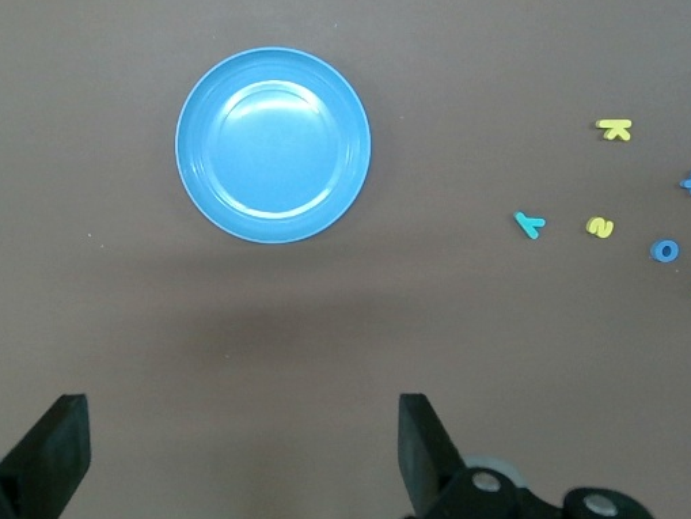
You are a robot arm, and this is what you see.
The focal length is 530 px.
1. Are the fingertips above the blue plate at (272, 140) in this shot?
no
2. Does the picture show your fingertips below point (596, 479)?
no
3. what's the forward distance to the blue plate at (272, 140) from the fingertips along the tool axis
39.4 cm
